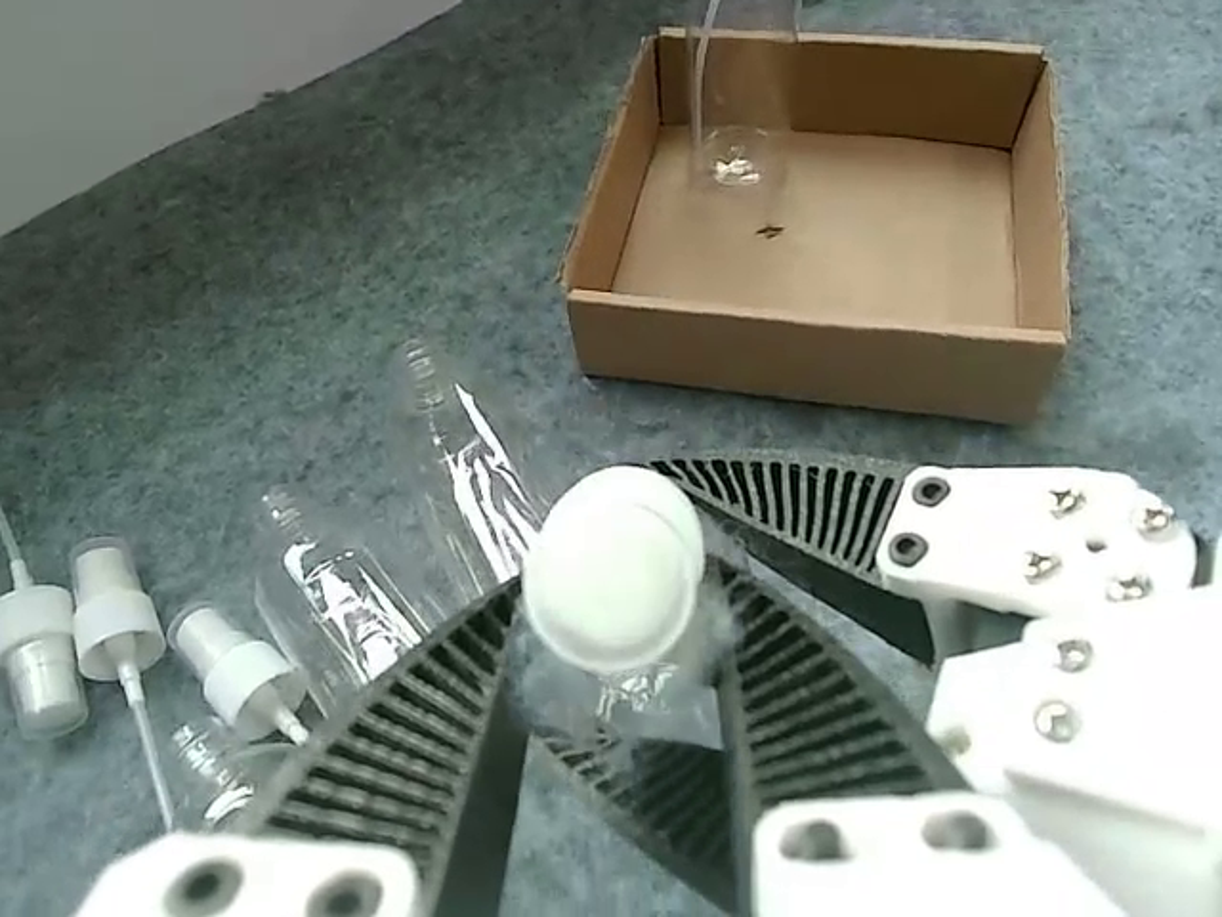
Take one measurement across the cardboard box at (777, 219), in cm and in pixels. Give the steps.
True size: about 15.7 cm
Endpoints: (584, 209), (1067, 236)
Apparent size = sqrt((1067 - 584)^2 + (236 - 209)^2) = 484 px
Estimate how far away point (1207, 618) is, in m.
0.099
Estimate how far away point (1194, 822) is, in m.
0.085
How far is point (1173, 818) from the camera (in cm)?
8.6
